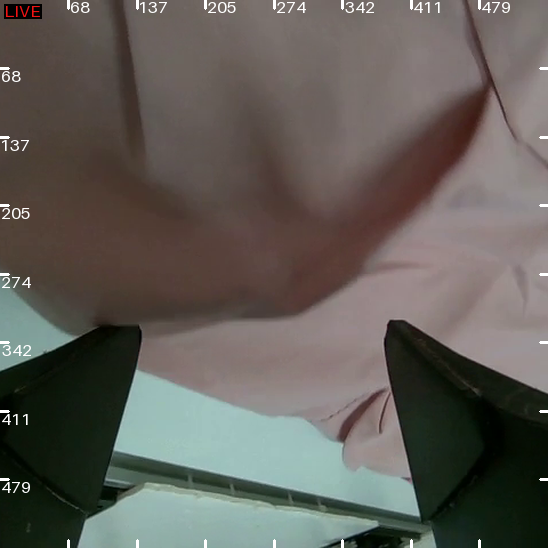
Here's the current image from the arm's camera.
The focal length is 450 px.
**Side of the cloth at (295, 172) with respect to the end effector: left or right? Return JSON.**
{"estimate": "right"}

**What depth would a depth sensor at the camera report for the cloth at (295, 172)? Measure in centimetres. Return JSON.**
{"estimate_cm": 14.9}

